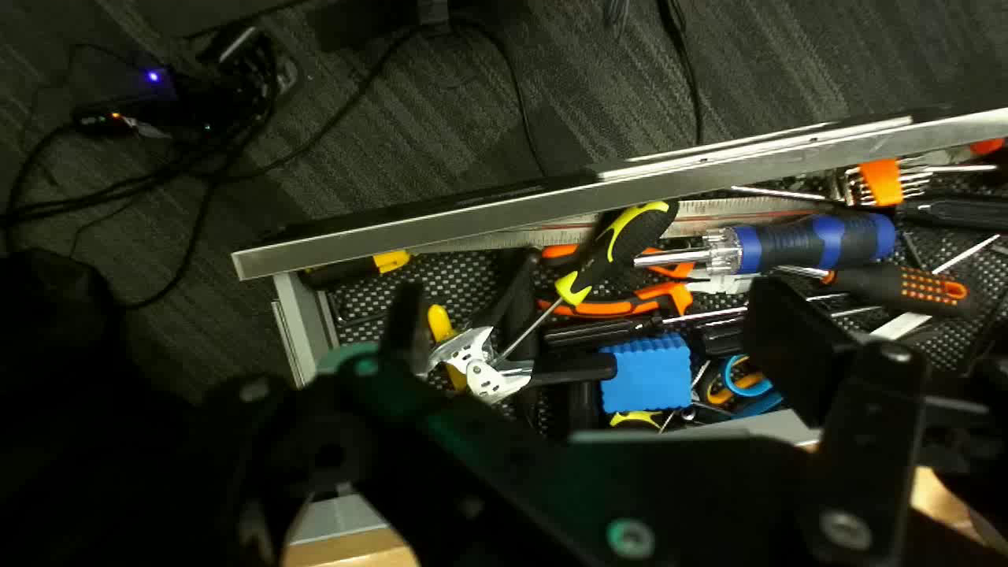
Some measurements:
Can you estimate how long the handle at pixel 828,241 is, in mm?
115 millimeters
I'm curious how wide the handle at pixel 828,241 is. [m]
0.038 meters
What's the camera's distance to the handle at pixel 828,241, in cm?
43.5 centimeters
